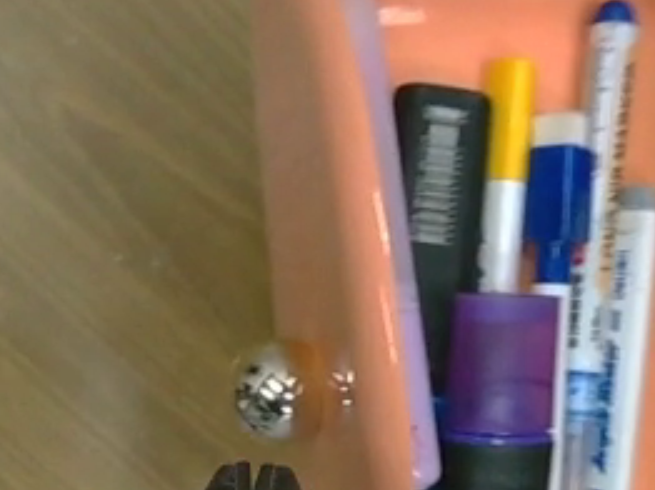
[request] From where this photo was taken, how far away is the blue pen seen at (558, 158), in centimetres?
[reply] Approximately 23.7 cm.
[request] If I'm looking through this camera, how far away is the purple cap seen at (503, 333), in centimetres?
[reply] The camera is 22.2 cm from the purple cap seen at (503, 333).
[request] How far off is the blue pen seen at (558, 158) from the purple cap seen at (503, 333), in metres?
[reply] roughly 0.048 m
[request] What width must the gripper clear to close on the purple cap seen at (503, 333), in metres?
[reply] 0.023 m
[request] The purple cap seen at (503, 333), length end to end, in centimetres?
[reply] 3.3 cm.
